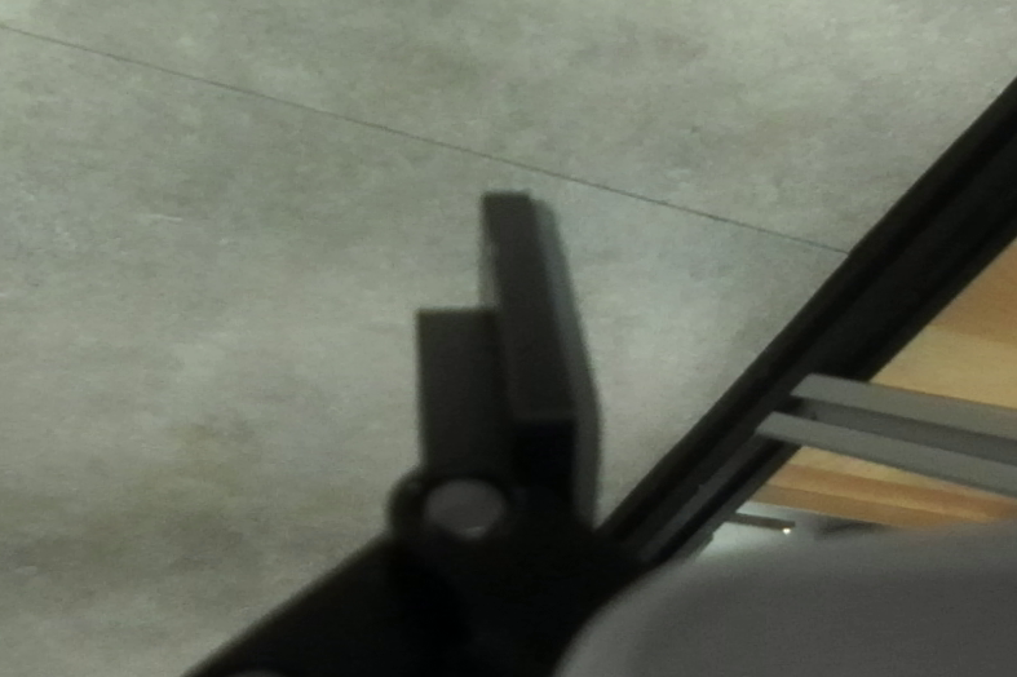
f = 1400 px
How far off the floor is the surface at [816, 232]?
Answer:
Its height is 0.0 centimeters.
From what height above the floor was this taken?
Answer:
It's 24.8 centimeters up.
